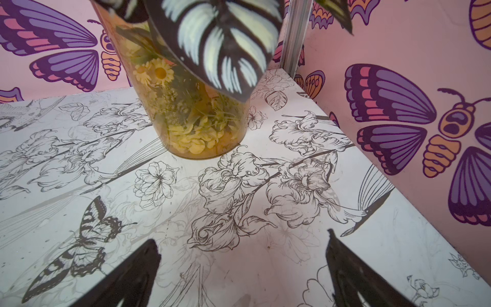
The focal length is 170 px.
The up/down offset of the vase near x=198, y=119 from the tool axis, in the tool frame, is 2.6 cm up.
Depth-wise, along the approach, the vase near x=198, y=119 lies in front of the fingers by 13.7 cm.
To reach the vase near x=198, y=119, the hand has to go left.
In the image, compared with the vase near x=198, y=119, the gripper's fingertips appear lower.
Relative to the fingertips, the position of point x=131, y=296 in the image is lower.
